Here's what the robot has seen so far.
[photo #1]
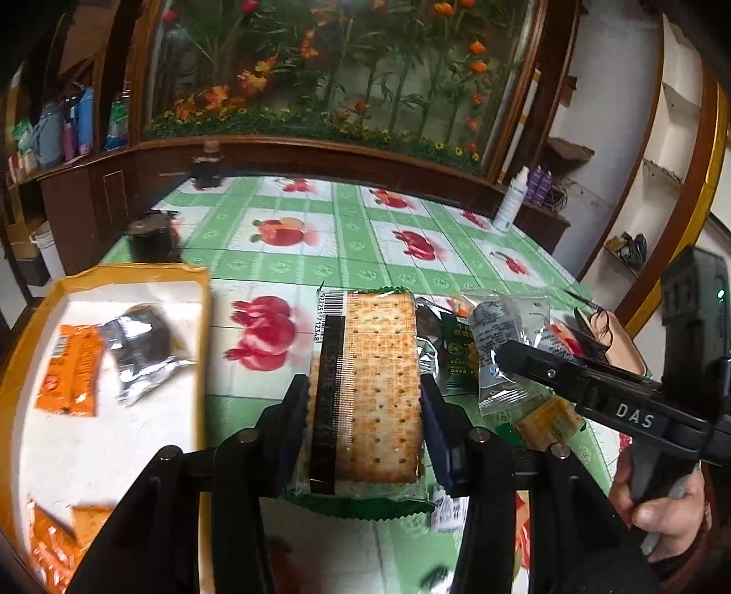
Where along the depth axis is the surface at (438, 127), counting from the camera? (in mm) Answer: 1162 mm
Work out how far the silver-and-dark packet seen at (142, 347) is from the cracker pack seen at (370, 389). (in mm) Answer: 177 mm
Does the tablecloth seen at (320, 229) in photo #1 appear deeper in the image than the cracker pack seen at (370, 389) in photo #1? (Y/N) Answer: Y
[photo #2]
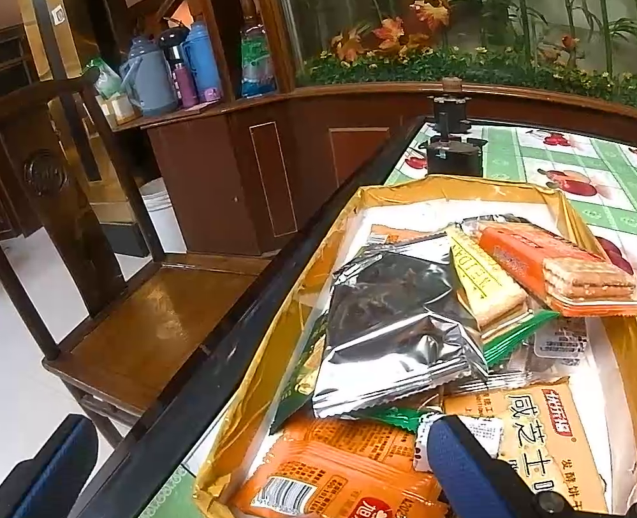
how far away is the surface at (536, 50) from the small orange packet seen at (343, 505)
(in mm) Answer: 1469 mm
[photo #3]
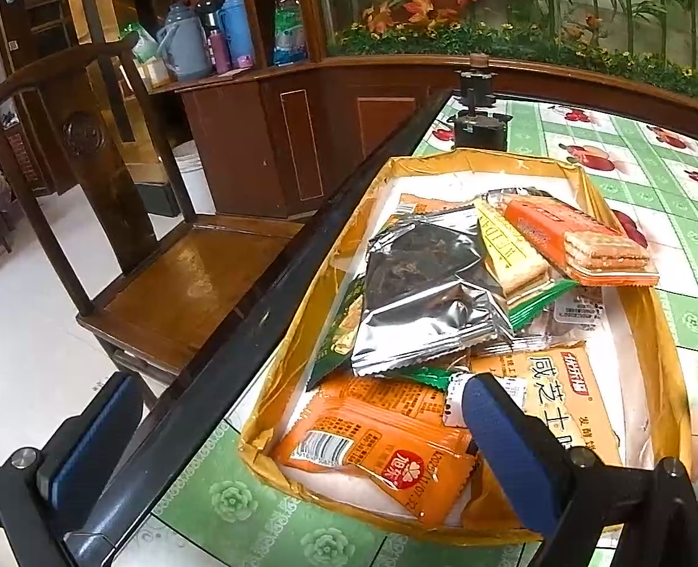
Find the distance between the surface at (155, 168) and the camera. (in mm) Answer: 1849 mm
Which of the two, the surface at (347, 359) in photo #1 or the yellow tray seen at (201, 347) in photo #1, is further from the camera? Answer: the yellow tray seen at (201, 347) in photo #1
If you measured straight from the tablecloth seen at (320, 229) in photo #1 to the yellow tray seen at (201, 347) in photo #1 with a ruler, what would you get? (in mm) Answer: 282 mm
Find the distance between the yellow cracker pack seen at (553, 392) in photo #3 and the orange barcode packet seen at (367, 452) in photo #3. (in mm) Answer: 94 mm
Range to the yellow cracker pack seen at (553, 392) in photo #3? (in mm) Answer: 161 mm
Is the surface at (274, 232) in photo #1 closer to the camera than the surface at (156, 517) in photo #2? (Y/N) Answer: N
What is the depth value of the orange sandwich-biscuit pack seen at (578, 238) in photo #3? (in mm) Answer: 171 mm
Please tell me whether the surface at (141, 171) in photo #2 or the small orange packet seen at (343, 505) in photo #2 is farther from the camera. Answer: the surface at (141, 171) in photo #2
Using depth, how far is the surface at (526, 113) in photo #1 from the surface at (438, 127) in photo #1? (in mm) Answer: 608 mm
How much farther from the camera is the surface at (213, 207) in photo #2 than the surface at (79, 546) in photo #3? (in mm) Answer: 1510 mm
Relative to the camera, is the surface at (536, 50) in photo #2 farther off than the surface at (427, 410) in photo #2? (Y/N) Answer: Y
